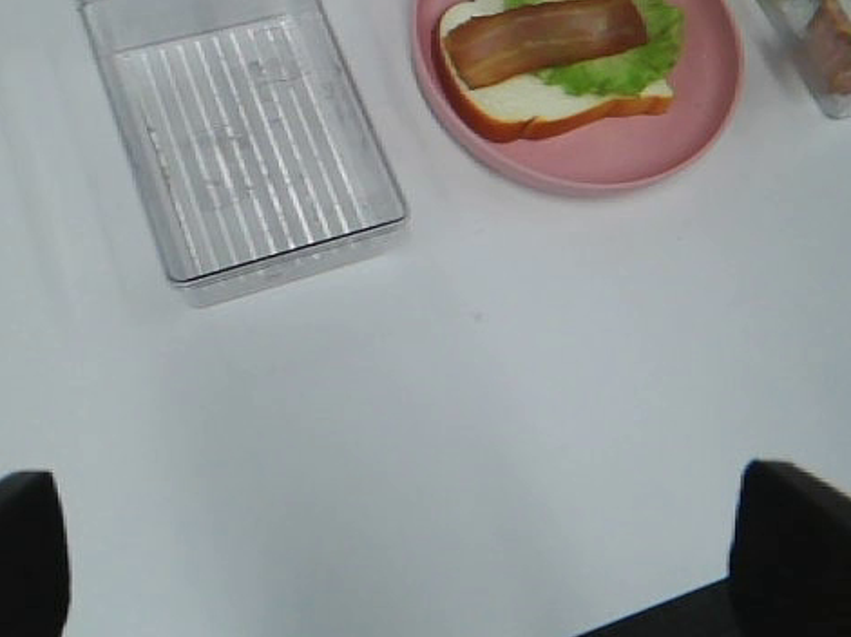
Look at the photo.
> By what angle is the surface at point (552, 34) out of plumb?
80°
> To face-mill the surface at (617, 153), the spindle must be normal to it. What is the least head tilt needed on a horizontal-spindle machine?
88°
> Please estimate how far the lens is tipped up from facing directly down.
21°
